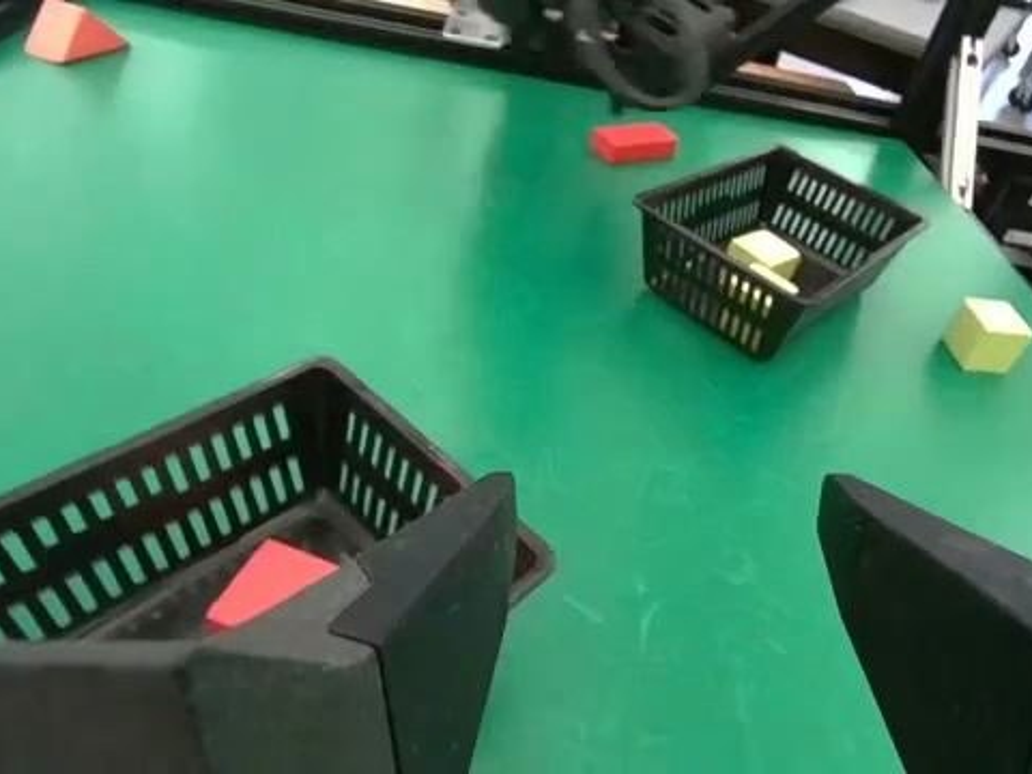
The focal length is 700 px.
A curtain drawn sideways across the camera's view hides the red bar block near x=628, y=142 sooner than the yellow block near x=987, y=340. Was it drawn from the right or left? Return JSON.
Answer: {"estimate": "left"}
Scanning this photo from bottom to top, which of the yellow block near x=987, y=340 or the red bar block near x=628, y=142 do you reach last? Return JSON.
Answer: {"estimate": "the red bar block"}
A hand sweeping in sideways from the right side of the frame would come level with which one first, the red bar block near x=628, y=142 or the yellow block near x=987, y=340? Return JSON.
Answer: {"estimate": "the yellow block"}
